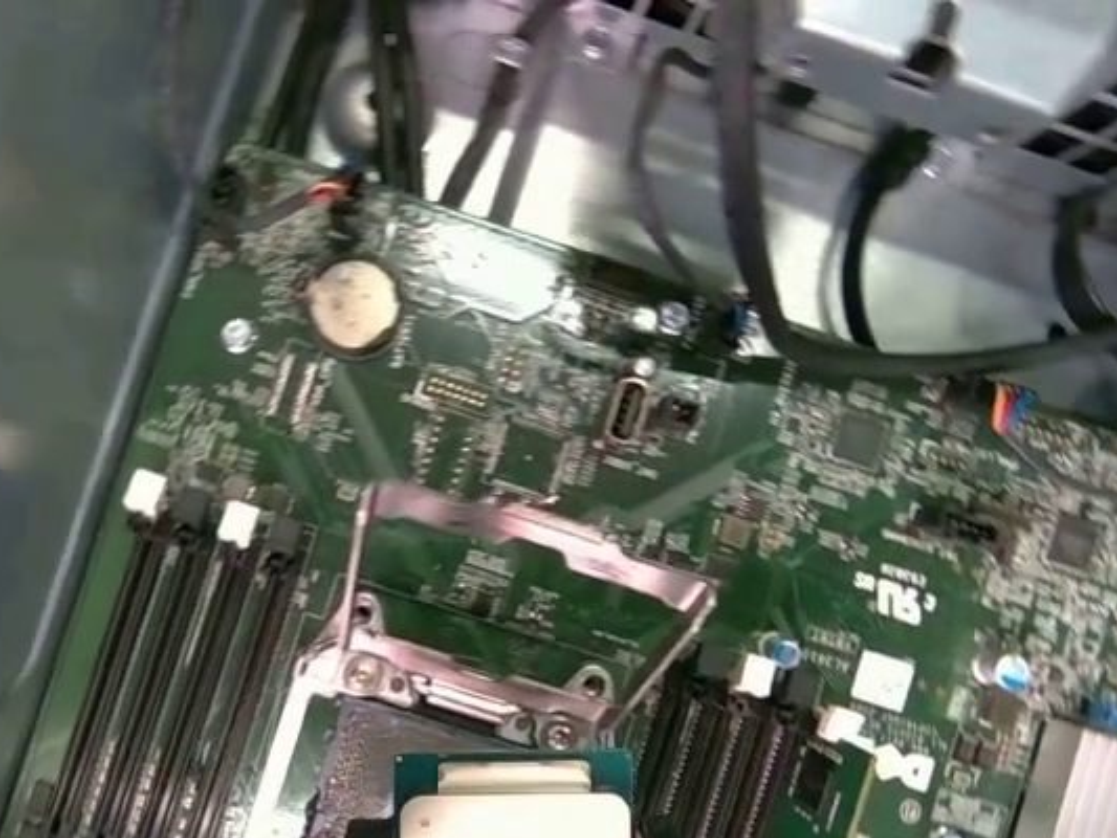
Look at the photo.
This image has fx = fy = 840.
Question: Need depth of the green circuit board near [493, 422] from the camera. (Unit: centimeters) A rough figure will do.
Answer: 19

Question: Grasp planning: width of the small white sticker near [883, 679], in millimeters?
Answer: 14

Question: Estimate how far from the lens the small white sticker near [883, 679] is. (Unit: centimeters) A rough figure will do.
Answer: 20

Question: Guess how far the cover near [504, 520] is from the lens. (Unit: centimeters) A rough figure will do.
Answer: 19

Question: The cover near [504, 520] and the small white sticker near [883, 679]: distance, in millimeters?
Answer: 98

